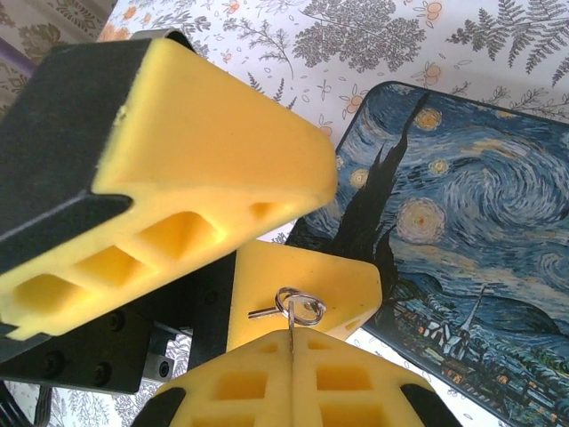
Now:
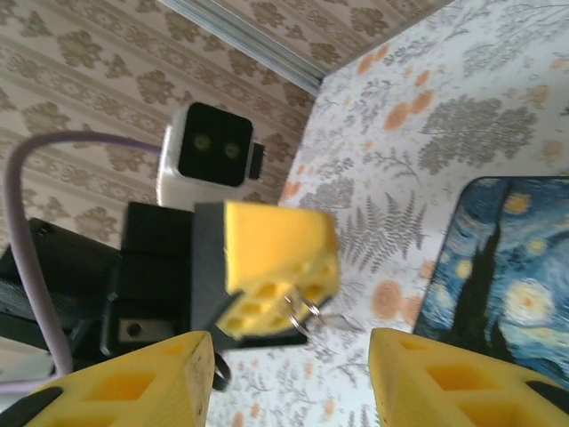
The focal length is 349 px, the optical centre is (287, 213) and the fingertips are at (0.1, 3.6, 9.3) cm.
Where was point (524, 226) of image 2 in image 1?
[431, 144]
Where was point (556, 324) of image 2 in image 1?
[443, 243]
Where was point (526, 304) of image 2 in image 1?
[418, 222]
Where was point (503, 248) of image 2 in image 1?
[406, 163]
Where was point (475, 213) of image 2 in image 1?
[381, 119]
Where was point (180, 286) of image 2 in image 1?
out of view
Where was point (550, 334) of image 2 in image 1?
[436, 252]
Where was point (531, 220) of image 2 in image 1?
[439, 139]
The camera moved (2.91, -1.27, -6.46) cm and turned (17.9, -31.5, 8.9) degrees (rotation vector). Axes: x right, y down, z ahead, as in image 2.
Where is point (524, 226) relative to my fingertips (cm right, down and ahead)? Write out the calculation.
Match in image 1: (431, 144)
Lens distortion: small
With the camera's turn undone = (431, 144) rotated by (-17.9, 31.5, -8.9) degrees = (740, 197)
Parallax in x = 740 - 524 = 216 px
Pixels from centre = 740 - 287 = 453 px
Depth = (focal length * move right - pixels from centre * move ahead) / parallax = (349 * 2.91 - 453 * (-6.46)) / 216 = (1015.59 - (-2926.38)) / 216 = 3941.97 / 216 = 18.2 cm
Right of the camera ≈ 12.6 cm
Down from the camera ≈ 0.7 cm
Offset = (right, down, depth) - fingertips = (12.6, 0.7, 18.2) - (0.1, 3.6, 9.3) = (12.5, -2.9, 8.9) cm
Would closing now pinch that exact spot? no
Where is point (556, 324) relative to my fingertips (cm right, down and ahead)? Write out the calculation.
Match in image 1: (443, 243)
Lens distortion: small
With the camera's turn undone = (443, 243) rotated by (-17.9, 31.5, -8.9) degrees = (858, 356)
Parallax in x = 858 - 556 = 302 px
Pixels from centre = 858 - 287 = 571 px
Depth = (focal length * move right - pixels from centre * move ahead) / parallax = (349 * 2.91 - 571 * (-6.46)) / 302 = (1015.59 - (-3688.66)) / 302 = 4704.25 / 302 = 15.6 cm
Right of the camera ≈ 12.2 cm
Down from the camera ≈ 5.0 cm
Offset = (right, down, depth) - fingertips = (12.2, 5.0, 15.6) - (0.1, 3.6, 9.3) = (12.1, 1.4, 6.3) cm
Would closing now pinch that exact spot? no
